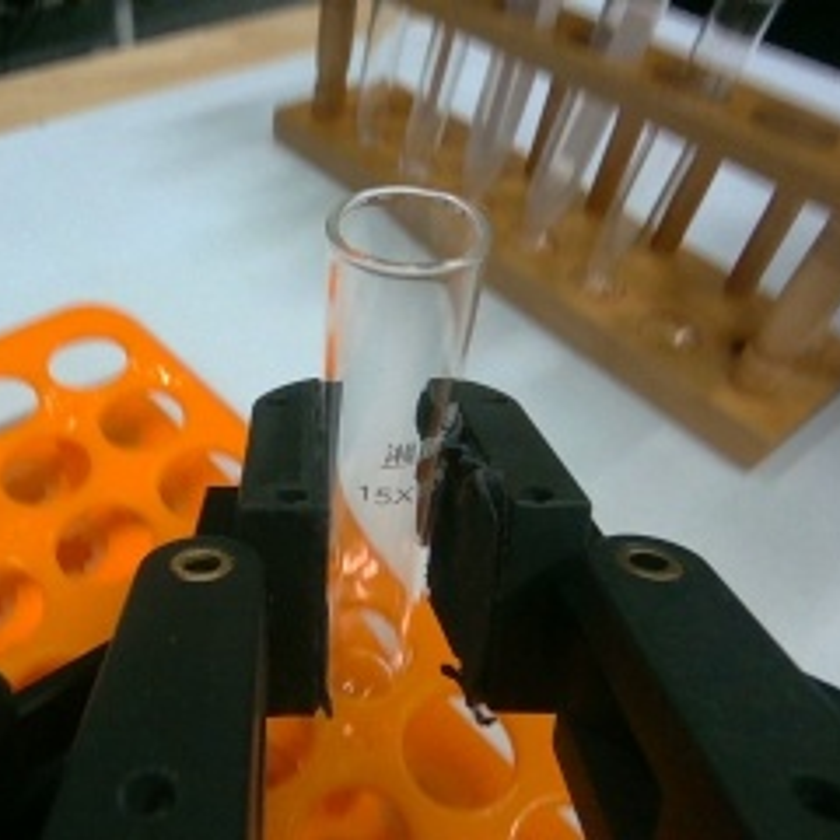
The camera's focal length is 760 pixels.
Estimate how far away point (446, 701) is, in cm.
12.4
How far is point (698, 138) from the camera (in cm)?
19.8
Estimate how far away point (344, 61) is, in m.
0.314
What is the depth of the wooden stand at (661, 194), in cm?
22.5
